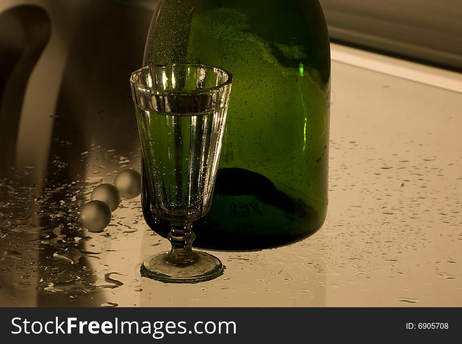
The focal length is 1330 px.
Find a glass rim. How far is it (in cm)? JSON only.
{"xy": [179, 91], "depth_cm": 55.2}
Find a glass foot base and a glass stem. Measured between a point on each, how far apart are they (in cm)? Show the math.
Glass foot base: pixel (182, 273), depth ≈ 59.1 cm
Glass stem: pixel (181, 245), depth ≈ 59.4 cm
Offset across the image ≈ 1.2 cm
Depth offset = 59.4 − 59.1 = 0.3 cm
Distance = √(offset across the image² + depth offset²) = √(1.2² + 0.3²) = 1.2 cm
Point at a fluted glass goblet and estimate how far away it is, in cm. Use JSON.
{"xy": [180, 157], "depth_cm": 57.1}
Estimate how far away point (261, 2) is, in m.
0.606
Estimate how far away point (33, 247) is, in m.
0.621
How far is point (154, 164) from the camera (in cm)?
57.5
